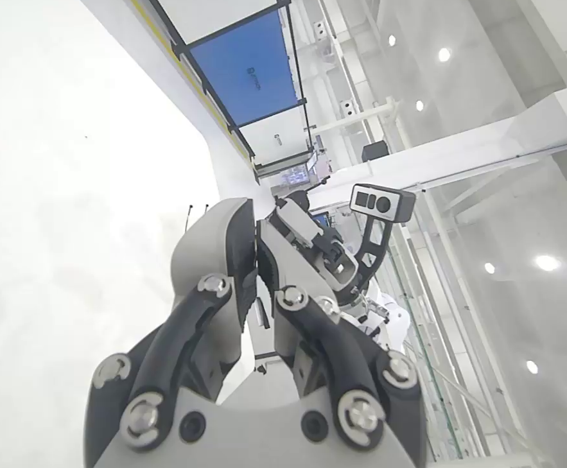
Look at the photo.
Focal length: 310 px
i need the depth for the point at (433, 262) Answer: 5.72 m
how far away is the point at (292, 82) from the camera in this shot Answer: 2.89 m
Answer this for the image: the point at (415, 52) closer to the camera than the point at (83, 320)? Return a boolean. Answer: false
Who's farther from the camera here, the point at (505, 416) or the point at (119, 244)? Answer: the point at (505, 416)
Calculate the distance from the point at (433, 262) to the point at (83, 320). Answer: 6.23 m
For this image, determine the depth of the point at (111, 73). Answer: 0.37 m
